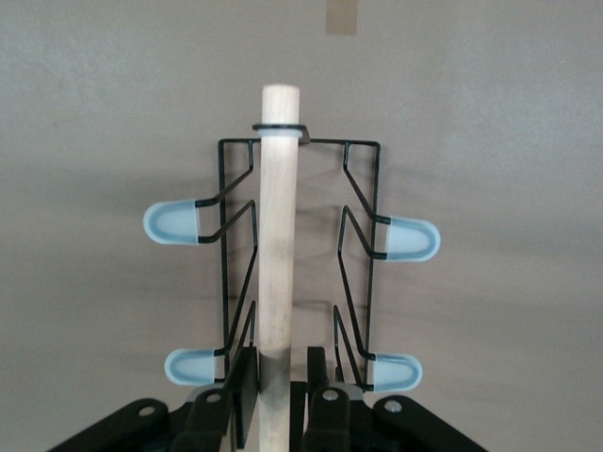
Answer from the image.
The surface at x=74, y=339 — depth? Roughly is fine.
348 millimeters
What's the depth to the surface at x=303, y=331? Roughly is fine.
338 millimeters
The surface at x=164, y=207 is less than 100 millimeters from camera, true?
no
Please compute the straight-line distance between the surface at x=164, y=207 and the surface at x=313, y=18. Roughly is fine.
207 millimeters
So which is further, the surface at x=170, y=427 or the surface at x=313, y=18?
the surface at x=313, y=18
